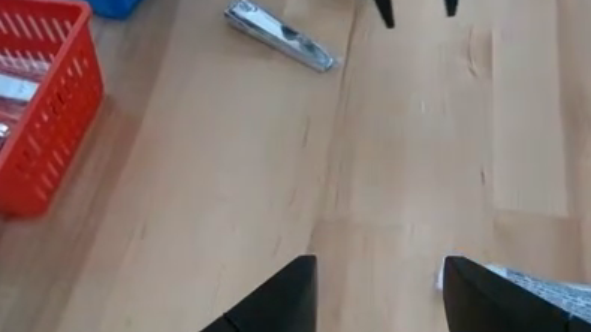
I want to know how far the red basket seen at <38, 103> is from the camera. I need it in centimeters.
Around 23.5 cm

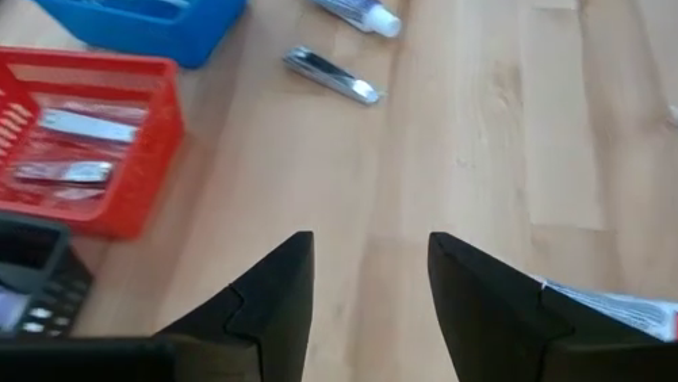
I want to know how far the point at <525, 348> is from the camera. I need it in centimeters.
Around 6.3 cm

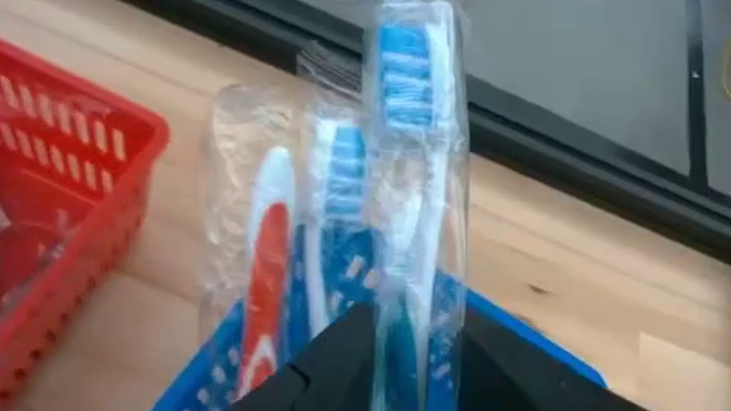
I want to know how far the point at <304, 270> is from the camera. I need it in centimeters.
Around 13.7 cm

